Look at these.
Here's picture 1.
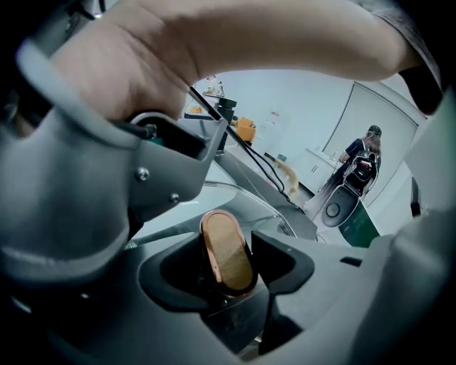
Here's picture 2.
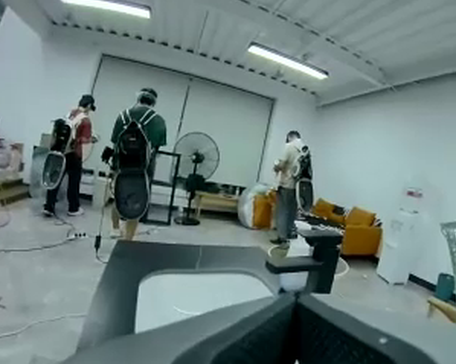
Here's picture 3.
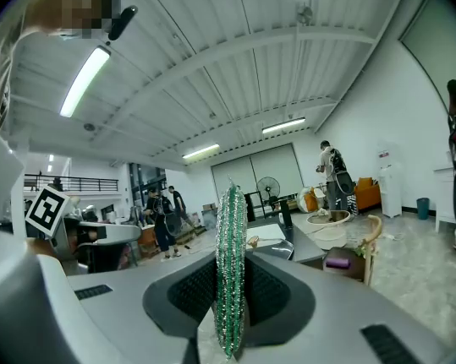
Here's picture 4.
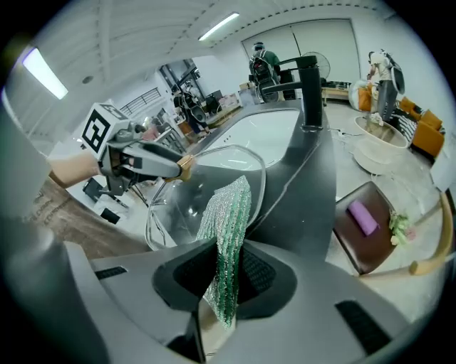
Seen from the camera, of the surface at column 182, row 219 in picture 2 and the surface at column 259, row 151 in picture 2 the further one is the surface at column 259, row 151 in picture 2.
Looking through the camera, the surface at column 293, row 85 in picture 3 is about 2.1 meters away.
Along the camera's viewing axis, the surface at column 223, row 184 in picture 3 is 5.3 meters out.
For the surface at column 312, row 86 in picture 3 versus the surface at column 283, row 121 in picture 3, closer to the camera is the surface at column 312, row 86 in picture 3.
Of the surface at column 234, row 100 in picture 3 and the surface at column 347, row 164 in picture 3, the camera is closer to the surface at column 234, row 100 in picture 3.
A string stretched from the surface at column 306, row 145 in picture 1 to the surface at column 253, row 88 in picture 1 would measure 2.3 meters.
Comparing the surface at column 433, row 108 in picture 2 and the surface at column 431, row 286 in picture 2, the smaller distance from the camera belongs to the surface at column 431, row 286 in picture 2.
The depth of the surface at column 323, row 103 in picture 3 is 2.5 meters.
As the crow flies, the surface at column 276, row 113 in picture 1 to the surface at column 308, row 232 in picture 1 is 2.7 meters.
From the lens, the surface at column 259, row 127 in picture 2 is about 4.8 meters away.
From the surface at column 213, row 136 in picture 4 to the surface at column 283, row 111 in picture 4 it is 0.4 meters.
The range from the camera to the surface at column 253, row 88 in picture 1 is 2.6 meters.
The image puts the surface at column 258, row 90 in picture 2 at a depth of 4.6 meters.
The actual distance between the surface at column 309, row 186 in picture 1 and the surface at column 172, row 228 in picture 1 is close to 2.4 meters.
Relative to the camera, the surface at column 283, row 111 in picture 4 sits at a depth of 0.4 meters.
